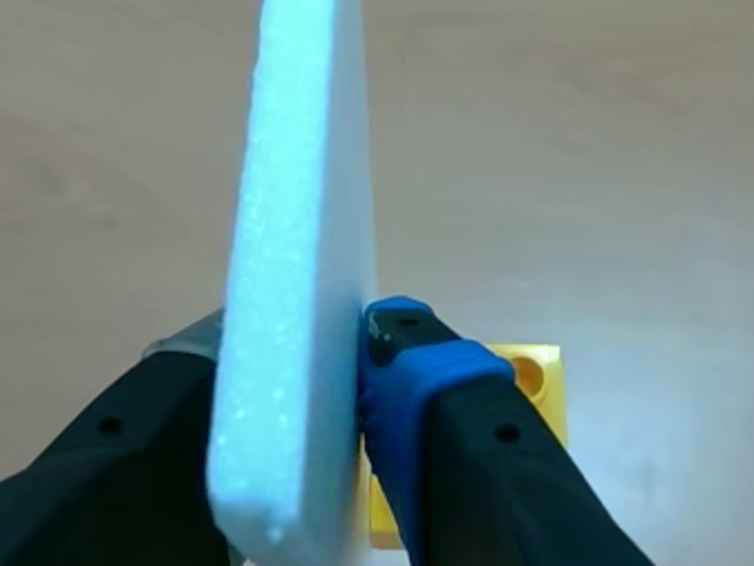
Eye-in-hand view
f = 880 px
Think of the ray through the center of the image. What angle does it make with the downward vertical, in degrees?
33
